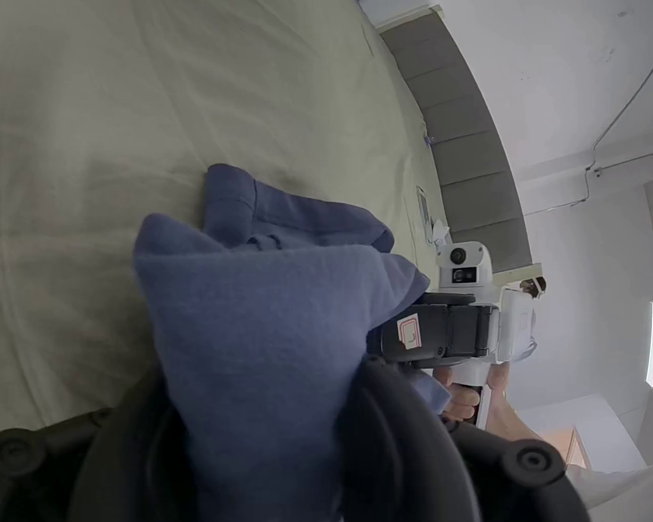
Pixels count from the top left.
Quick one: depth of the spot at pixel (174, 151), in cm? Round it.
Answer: 10
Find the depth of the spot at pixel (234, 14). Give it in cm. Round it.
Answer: 14
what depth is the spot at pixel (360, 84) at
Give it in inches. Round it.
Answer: 16
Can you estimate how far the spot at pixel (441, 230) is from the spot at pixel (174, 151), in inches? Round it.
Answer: 32
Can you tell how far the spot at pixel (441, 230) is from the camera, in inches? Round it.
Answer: 32
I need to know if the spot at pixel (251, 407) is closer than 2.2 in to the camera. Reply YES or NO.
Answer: NO.
